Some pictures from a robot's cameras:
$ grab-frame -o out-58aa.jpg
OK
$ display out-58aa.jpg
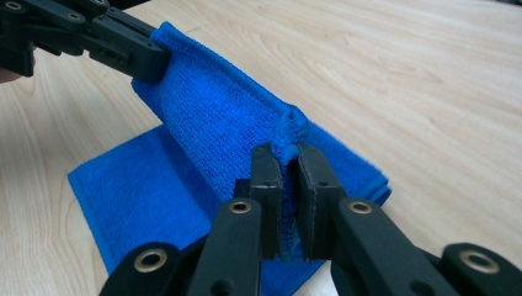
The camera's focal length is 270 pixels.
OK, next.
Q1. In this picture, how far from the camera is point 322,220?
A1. About 7.4 cm.

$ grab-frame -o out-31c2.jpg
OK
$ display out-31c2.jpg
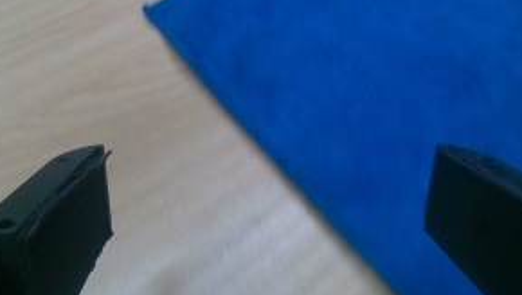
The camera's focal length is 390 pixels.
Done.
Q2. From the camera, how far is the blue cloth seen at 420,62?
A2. About 20.8 cm.

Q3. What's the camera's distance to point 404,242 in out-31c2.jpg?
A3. About 15.8 cm.

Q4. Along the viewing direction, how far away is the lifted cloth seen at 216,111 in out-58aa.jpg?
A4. About 12.1 cm.

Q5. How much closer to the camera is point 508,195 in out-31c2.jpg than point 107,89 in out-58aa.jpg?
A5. 19.3 cm.

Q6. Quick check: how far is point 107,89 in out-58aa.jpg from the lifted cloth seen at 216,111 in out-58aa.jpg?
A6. About 20.6 cm.

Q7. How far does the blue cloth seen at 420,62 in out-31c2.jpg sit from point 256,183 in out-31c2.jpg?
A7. About 11.0 cm.

